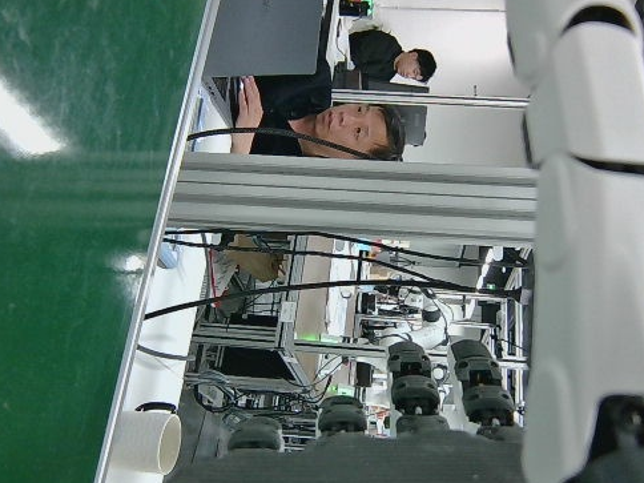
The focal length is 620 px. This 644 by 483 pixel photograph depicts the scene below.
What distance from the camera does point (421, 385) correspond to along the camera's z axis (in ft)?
0.909

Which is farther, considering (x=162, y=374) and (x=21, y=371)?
(x=162, y=374)

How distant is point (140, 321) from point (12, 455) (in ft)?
0.395

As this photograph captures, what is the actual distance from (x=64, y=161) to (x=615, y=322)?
8.28 inches

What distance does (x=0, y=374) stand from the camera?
8.66 inches

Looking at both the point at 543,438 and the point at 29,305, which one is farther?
the point at 29,305

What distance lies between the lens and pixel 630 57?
185 millimetres

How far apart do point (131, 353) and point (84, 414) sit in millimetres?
52

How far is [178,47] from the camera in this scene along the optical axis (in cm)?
37.5

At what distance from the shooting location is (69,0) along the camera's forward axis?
0.811 feet

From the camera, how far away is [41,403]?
0.248m

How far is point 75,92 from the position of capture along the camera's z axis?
0.256 meters

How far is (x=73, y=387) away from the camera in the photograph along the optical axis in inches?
10.76

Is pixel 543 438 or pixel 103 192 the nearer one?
pixel 543 438

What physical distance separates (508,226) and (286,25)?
83.8 cm

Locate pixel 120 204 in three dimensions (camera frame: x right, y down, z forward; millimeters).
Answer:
(-97, -18, 307)

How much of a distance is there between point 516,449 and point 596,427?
64 millimetres

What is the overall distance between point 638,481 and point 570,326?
43 mm

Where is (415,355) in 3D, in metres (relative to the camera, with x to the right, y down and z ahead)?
(0.047, 0.058, 0.307)

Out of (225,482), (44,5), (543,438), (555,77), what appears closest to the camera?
(543,438)

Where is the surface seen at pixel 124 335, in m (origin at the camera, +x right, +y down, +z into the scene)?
(-0.102, 0.049, 0.324)

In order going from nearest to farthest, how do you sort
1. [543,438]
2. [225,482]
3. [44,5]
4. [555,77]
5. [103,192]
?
[543,438], [225,482], [555,77], [44,5], [103,192]

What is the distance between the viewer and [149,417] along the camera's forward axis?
90.4 cm
